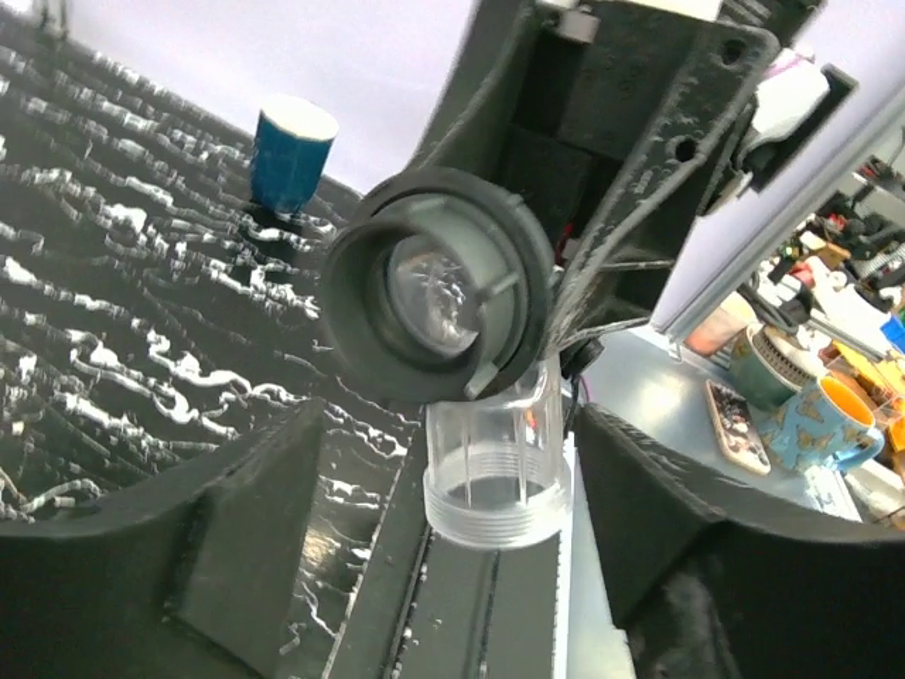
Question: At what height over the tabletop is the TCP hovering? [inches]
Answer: 11 in

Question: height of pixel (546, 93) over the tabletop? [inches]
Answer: 13 in

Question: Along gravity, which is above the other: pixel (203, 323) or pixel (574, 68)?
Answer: Pixel (574, 68)

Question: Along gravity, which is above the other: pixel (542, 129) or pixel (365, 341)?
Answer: Pixel (542, 129)

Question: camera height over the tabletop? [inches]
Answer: 15 in

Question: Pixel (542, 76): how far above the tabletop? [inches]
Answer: 13 in

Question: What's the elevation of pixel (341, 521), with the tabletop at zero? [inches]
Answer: 0 in

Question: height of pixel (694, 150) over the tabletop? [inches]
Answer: 14 in

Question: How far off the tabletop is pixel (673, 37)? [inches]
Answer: 15 in

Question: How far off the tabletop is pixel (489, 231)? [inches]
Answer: 13 in

